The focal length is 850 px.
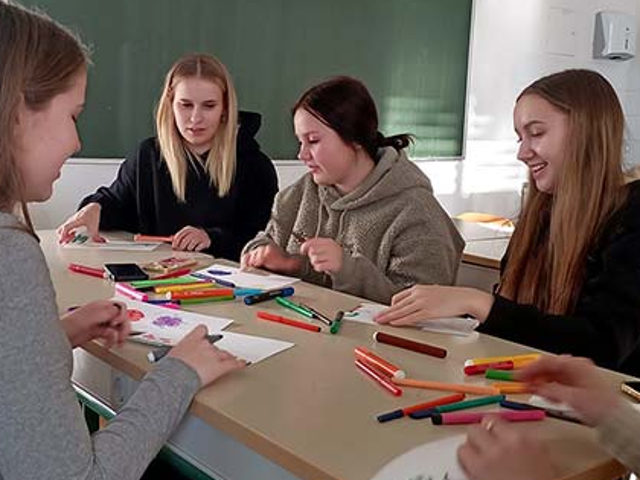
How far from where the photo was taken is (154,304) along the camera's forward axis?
5.17 feet

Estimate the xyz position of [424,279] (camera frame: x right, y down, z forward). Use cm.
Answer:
(24, 9, 194)

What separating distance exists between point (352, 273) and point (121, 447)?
90cm

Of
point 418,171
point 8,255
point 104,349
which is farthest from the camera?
point 418,171

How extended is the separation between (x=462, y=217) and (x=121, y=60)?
171cm

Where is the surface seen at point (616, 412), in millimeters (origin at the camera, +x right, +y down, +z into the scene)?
(341, 198, 957)

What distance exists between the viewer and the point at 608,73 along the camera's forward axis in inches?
215

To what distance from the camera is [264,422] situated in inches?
38.4

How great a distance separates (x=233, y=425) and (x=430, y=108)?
3.93 metres

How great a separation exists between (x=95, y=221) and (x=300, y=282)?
0.85m

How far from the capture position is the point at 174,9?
3.75 metres

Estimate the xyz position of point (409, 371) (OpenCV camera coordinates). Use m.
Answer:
(0.13, 0.18, 1.18)

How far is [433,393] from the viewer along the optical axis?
1087mm

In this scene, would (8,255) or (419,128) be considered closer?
(8,255)

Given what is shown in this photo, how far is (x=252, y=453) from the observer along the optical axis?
1.11 m

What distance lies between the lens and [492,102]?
500cm

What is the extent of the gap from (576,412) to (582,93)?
86 cm

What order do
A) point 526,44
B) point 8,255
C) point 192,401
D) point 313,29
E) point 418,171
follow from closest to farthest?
point 8,255, point 192,401, point 418,171, point 313,29, point 526,44

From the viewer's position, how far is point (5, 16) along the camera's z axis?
3.17ft

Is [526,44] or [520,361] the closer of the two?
[520,361]

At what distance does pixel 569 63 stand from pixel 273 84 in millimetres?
2211

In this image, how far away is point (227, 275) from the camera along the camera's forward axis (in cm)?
186

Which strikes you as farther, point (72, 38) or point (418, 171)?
point (418, 171)
